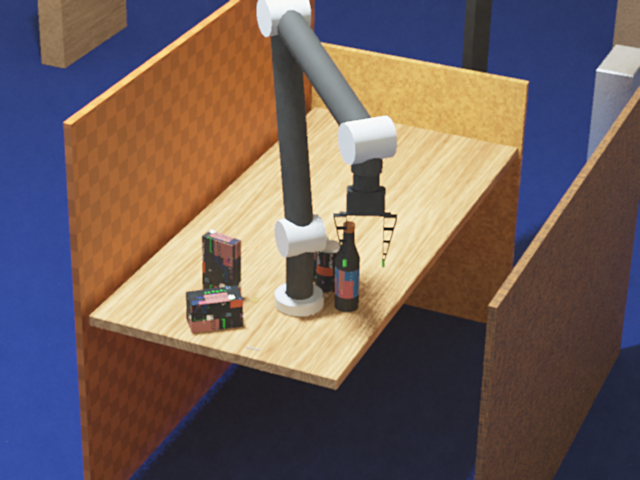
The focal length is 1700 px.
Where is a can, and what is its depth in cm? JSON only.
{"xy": [326, 266], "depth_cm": 421.8}
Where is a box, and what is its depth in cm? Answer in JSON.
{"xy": [214, 309], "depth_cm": 406.6}
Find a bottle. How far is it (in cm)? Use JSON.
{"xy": [348, 273], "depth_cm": 412.7}
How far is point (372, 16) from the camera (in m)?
7.598
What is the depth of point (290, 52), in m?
3.946
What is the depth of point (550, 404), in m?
4.391
